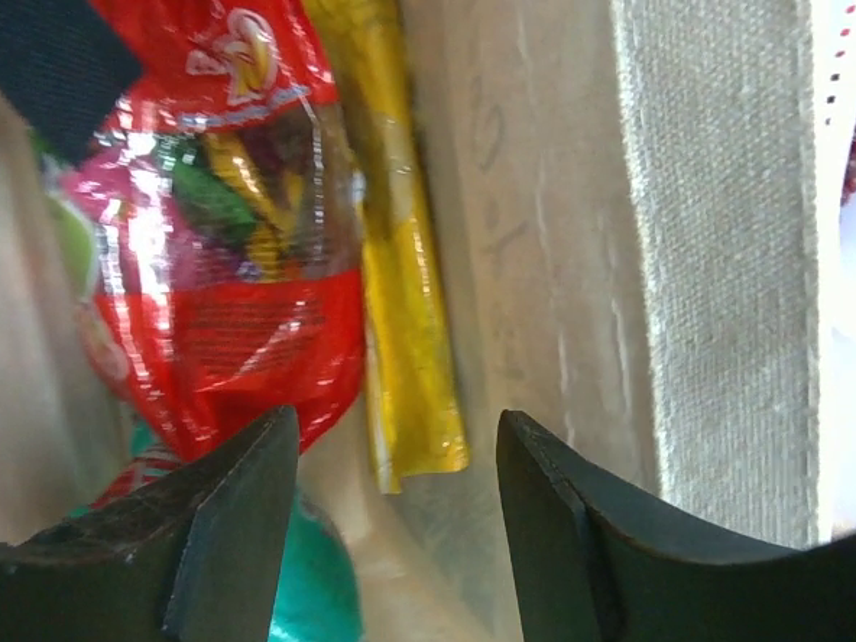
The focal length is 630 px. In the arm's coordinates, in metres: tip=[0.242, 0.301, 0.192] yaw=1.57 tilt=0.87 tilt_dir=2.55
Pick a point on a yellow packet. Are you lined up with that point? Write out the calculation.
Yellow packet: pixel (418, 441)
Where the gripper would land if lowered straight down: (293, 374)
Offset right in the image ≈ 0.038 m
Offset up in the image ≈ -0.025 m
Image right, in the arm's axes = (cos(yaw), sin(yaw)) = (cos(1.57), sin(1.57)) = (0.001, 1.000)
Image up, in the arm's axes = (-sin(yaw), cos(yaw)) = (-1.000, 0.001)
Move = offset right × image right + offset up × image up = 0.038 × (0.001, 1.000) + (-0.025) × (-1.000, 0.001) = (0.025, 0.038) m
Goal = tip + move = (0.242, 0.301) + (0.025, 0.038) = (0.267, 0.339) m
Length of the move = √(0.025² + 0.038²) = 0.045 m
Lined up (within 0.02 m)? 0.045 ≥ 0.02, so no
